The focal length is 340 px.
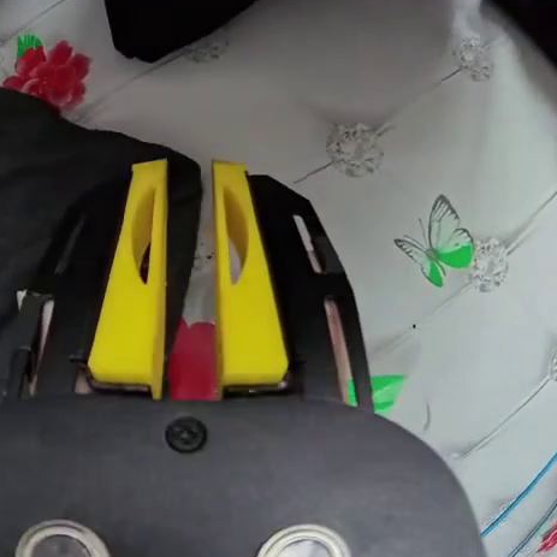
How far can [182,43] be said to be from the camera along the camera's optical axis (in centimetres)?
16.5

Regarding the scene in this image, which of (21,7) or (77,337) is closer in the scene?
(77,337)

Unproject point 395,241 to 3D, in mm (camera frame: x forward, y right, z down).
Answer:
(196, 68, -18)

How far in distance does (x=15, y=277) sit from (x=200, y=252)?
12.4 cm

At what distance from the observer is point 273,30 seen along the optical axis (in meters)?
0.175

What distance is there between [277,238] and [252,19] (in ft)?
0.564

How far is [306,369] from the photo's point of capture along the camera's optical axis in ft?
0.231

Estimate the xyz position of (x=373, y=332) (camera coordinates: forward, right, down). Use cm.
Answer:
(20.1, 5.5, 3.2)

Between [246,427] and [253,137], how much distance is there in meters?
0.166

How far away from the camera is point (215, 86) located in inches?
7.01

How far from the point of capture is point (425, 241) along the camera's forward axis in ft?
0.648

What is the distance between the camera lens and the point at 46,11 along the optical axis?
158 mm

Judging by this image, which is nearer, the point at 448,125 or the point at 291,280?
the point at 291,280

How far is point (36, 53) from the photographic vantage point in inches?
6.44

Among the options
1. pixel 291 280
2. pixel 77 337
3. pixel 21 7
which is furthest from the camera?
pixel 21 7

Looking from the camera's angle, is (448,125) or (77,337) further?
(448,125)

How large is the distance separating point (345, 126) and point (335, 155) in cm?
1.9

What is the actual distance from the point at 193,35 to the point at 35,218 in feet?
0.509

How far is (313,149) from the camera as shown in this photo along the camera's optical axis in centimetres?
18.7

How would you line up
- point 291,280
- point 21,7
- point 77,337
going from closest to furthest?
1. point 77,337
2. point 291,280
3. point 21,7

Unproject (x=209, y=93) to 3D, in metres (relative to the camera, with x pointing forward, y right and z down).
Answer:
(0.178, -0.037, -0.109)

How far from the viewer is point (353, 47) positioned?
0.592 feet

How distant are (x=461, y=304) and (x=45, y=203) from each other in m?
0.265
